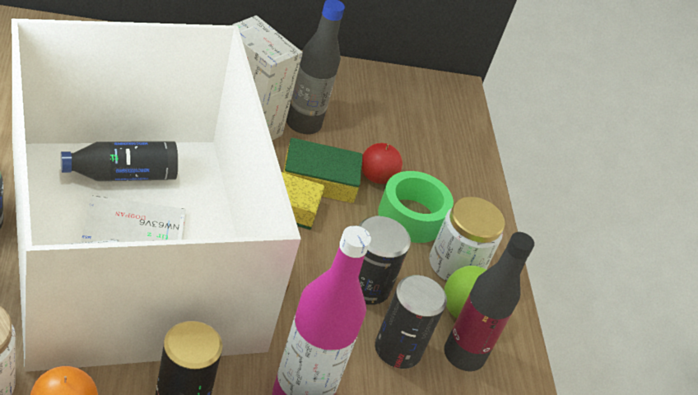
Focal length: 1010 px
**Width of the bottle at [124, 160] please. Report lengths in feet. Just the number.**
0.2

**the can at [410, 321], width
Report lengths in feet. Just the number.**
0.2

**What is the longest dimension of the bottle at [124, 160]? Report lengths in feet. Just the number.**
0.5

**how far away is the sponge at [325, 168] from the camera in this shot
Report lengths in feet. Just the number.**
5.0

